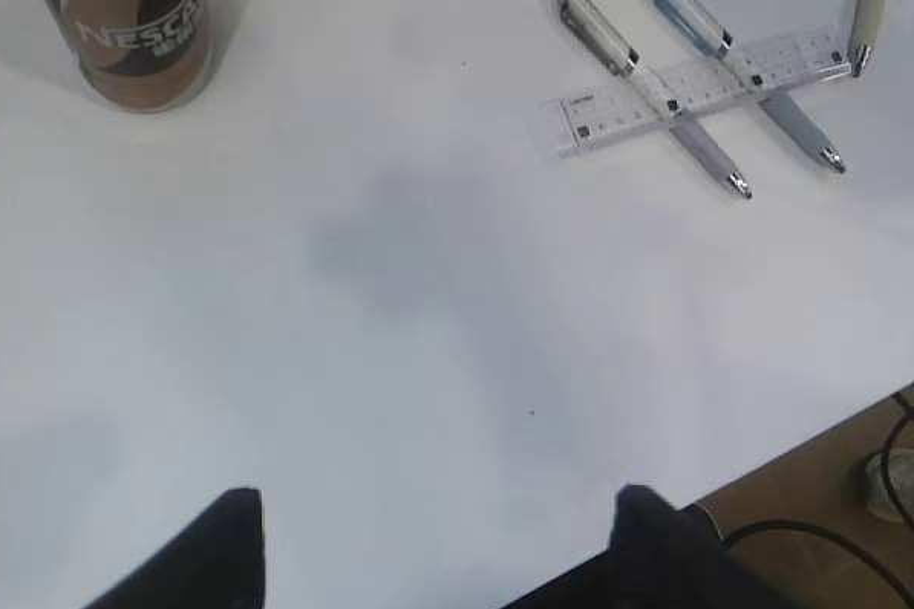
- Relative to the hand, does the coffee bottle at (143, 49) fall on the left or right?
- That's left.
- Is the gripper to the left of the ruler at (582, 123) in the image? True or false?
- true
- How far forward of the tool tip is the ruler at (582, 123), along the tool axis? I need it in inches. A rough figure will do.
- Approximately 11 in.
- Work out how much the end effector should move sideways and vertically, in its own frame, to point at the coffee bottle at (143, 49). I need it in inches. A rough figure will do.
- Go 4 in to the left and 3 in up.
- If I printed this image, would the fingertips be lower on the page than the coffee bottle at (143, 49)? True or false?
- True.
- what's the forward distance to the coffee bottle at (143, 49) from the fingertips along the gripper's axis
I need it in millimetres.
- Estimated 203 mm.
